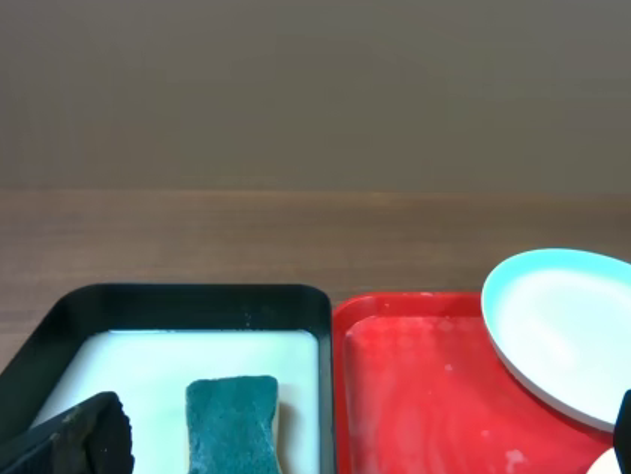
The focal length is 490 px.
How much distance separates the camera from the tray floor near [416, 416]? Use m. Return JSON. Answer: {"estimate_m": 0.305}
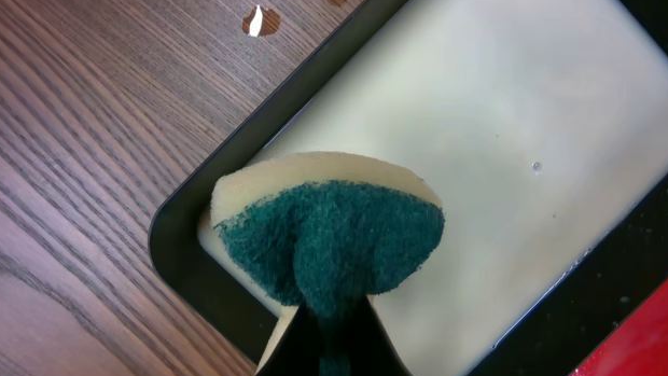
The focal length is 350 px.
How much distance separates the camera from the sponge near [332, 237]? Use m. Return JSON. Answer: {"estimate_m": 0.080}
